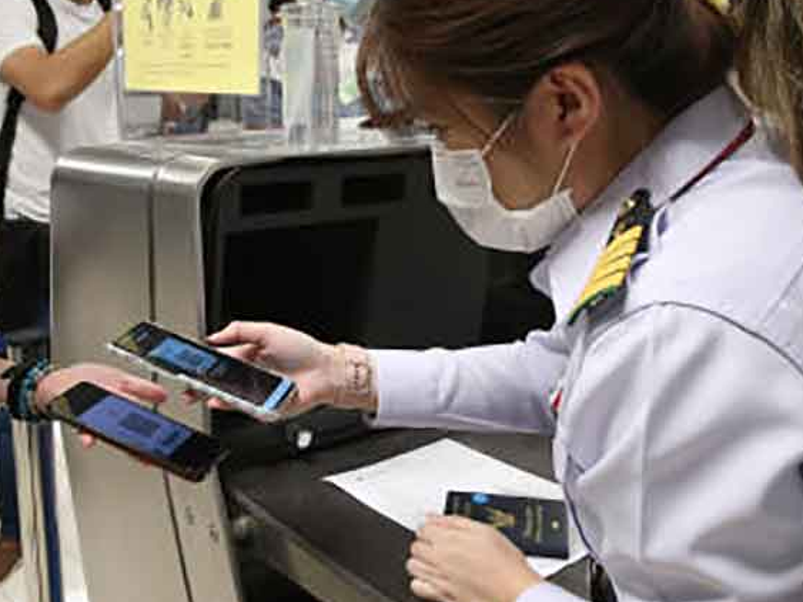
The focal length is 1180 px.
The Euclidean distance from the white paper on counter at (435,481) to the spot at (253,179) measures 31.8 centimeters.
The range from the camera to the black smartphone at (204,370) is 96.6 centimeters.
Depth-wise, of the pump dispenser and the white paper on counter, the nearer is the white paper on counter.
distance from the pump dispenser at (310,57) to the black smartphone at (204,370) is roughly 42.4 centimeters
